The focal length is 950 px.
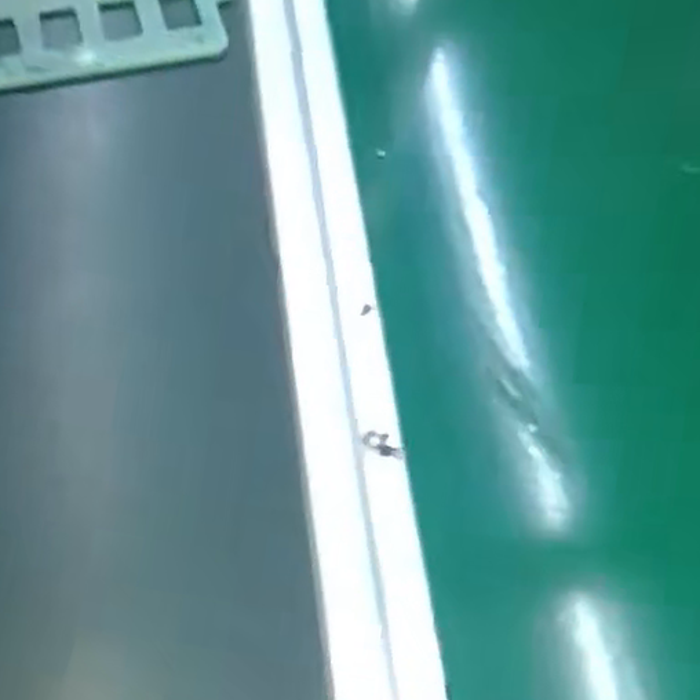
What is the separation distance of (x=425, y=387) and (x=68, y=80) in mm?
545

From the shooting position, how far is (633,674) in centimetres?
91.4

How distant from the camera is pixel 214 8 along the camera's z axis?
529 mm

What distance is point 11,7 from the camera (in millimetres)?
514

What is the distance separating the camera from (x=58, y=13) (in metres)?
0.520

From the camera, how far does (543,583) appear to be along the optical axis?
0.963 m

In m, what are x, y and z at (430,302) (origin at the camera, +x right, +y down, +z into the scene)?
(0.072, -0.041, 0.957)

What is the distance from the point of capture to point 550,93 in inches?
51.34

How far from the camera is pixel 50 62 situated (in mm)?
496

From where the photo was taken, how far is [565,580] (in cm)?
96.9

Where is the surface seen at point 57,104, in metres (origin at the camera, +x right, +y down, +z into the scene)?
(-0.152, -0.125, 0.492)

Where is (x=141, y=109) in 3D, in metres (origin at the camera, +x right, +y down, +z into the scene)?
(-0.110, -0.121, 0.499)

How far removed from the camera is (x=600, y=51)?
51.25 inches

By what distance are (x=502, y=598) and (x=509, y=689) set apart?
91 millimetres
